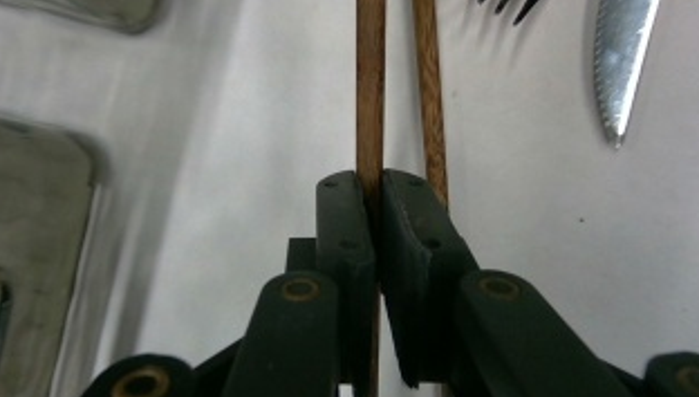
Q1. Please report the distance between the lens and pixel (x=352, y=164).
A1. 141 mm.

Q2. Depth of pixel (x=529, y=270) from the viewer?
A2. 140 mm.

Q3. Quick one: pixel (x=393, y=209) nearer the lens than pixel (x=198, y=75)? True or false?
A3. True.

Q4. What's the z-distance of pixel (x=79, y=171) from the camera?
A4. 133 mm.

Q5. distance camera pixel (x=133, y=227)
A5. 145 mm.

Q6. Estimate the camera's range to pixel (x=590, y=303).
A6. 140 mm.

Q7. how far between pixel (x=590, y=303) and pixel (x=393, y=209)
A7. 83 mm.

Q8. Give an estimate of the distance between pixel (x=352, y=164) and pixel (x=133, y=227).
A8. 70 mm.

